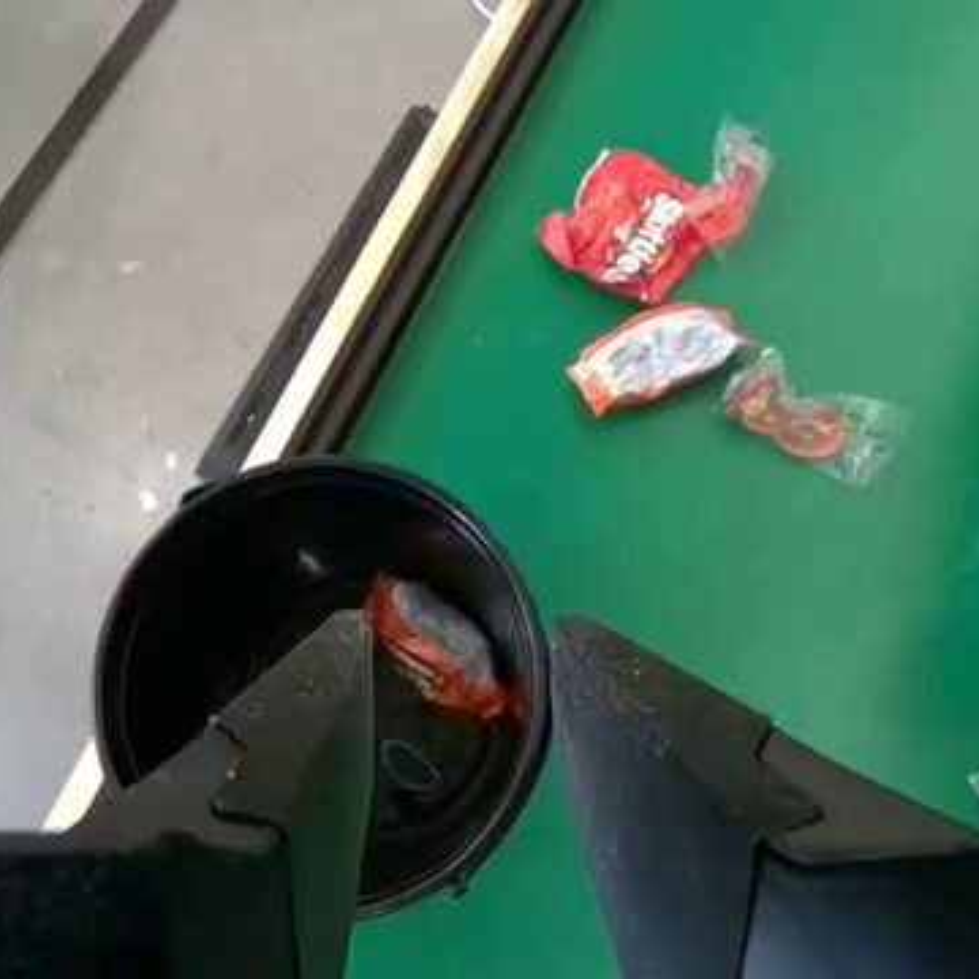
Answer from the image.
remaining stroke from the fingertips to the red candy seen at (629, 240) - 34.2 centimetres
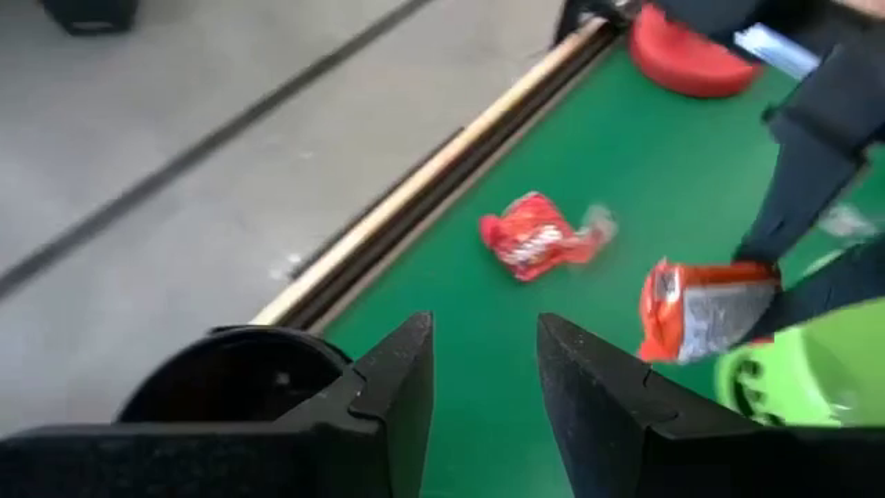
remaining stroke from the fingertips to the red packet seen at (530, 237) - 28.1 centimetres
